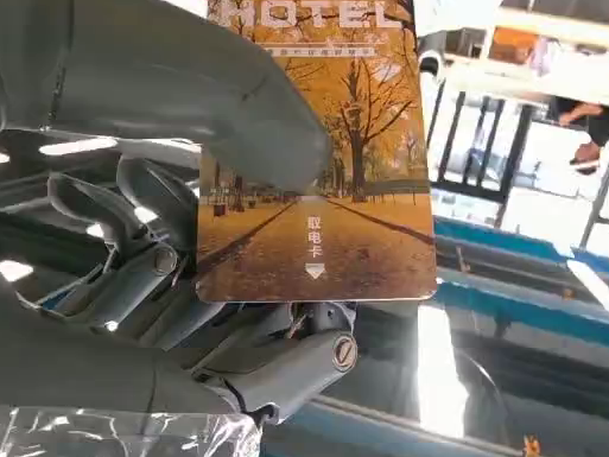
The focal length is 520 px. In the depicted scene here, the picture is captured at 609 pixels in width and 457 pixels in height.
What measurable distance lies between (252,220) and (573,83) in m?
3.096

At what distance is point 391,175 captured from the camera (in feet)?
0.390

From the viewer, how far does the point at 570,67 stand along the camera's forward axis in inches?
106.39

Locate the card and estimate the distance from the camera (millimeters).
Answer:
[366, 169], 119 millimeters

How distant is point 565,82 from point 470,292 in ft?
5.017

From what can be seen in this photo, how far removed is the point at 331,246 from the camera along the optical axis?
11.5 centimetres

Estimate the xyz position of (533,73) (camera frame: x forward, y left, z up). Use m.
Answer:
(2.661, -1.197, 0.812)

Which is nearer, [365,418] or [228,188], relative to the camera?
[228,188]

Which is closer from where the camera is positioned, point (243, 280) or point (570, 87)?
point (243, 280)

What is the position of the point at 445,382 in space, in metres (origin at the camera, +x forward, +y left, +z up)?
(2.604, -0.726, -0.794)

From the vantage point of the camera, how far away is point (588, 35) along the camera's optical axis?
2.342 metres

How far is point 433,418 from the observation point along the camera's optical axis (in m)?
2.335

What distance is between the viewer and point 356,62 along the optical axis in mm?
125

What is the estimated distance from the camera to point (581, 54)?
105.30 inches

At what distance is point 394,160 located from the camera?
4.71 inches

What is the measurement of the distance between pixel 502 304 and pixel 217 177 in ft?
12.269

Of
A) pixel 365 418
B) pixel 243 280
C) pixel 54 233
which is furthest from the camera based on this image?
pixel 54 233

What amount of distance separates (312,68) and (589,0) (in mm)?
2791
